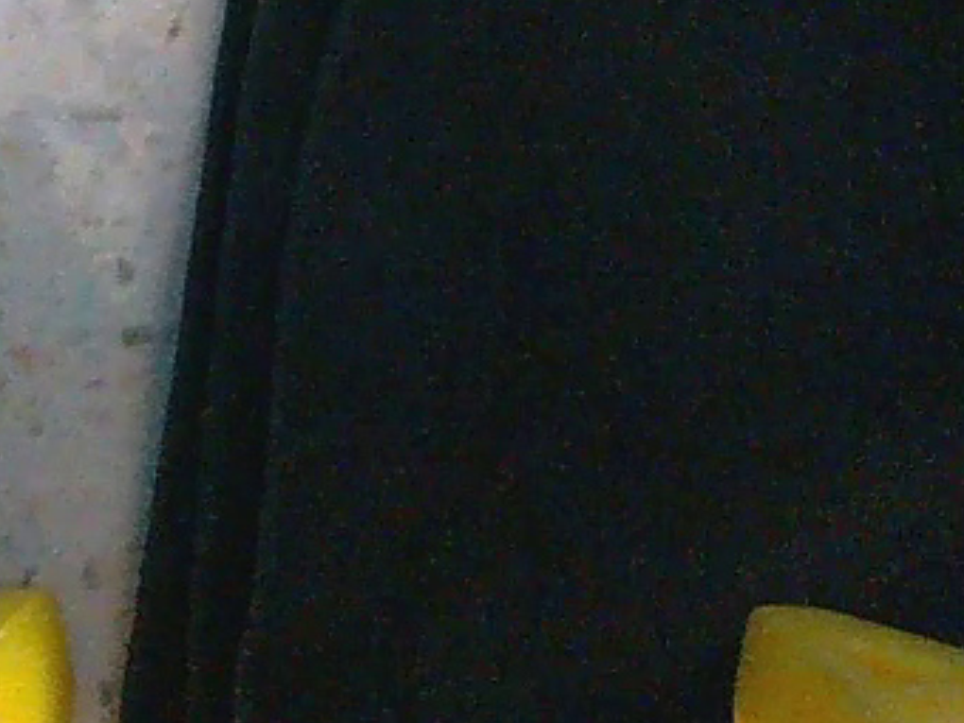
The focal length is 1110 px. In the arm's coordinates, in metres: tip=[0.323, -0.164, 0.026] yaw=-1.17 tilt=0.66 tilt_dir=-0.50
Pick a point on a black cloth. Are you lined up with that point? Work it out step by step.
Black cloth: at (744, 194)
Spot straight below the gripper: (361, 635)
Gap right in the image ≈ 0.047 m
Gap up in the image ≈ 0.039 m
Image right, in the arm's axes = (cos(yaw), sin(yaw)) = (cos(-1.17), sin(-1.17)) = (0.390, -0.921)
Image up, in the arm's axes = (-sin(yaw), cos(yaw)) = (0.921, 0.390)
Move = gap right × image right + gap up × image up = 0.047 × (0.390, -0.921) + 0.039 × (0.921, 0.390) = (0.054, -0.028) m
New position = tip + move = (0.323, -0.164) + (0.054, -0.028) = (0.377, -0.192) m
Distance to move = √(0.054² + (-0.028)²) = 0.061 m
Lined up (within 0.02 m)? 0.061 ≥ 0.02, so no
